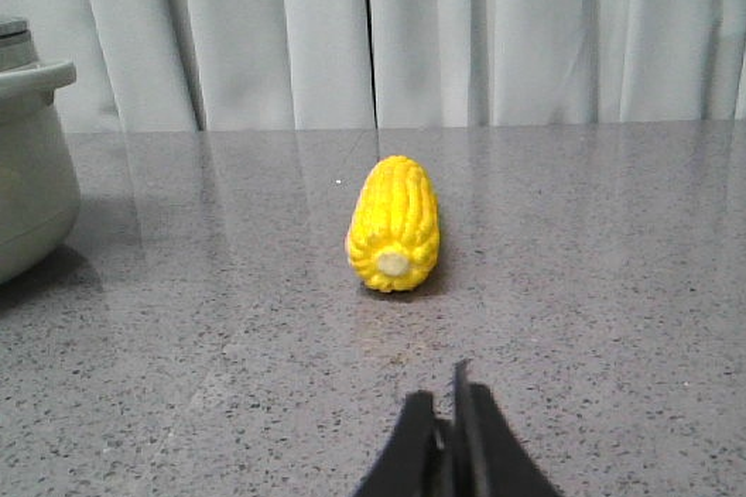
Would you say the pot at (34, 191) is left or right of the gripper? -> Left.
Would you say the corn at (392, 236) is left or right of the gripper? -> Left.
What's the depth of the corn at (392, 236) in this frame? -> Approx. 36.6 centimetres.
